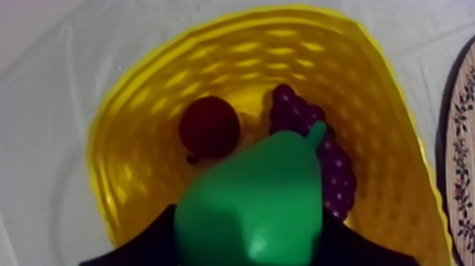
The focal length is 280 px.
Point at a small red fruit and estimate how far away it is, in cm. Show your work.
Position in the image: (208, 127)
Edges: (202, 97), (216, 157)
Apparent size = √((216 - 202)² + (157 - 97)²) = 62 px
True size ≈ 4.9 cm
Depth = focal length × true size / apparent size = 280 × 4.9 / 62 = 22.1 cm
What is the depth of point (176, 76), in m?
0.186
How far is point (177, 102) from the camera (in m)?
0.207
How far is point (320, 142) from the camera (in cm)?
20.1
